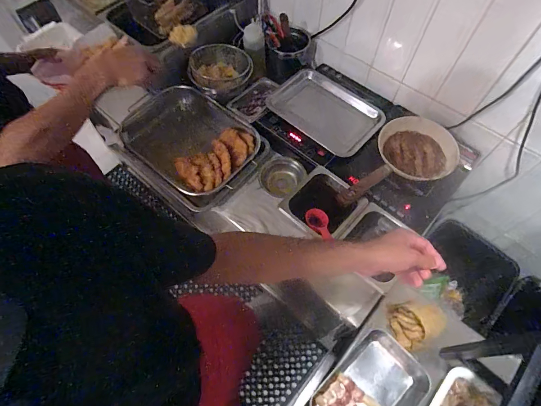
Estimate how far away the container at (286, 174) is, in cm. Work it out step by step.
Opposite edges: (294, 159), (267, 192)
Real size ≈ 12.0 cm
Size in pixels = √((294 − 267)² + (192 − 159)²) = 43 px
Focal length ≈ 320 px
Depth = focal length × real size ÷ size in pixels = 320 × 12.0 ÷ 43 = 89.3 cm
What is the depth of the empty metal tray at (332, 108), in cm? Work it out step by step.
Opposite edges: (284, 82), (368, 140)
Real size ≈ 30.1 cm
Size in pixels = √((368 − 284)² + (140 − 82)²) = 102 px
Depth = focal length × real size ÷ size in pixels = 320 × 30.1 ÷ 102 = 94.4 cm
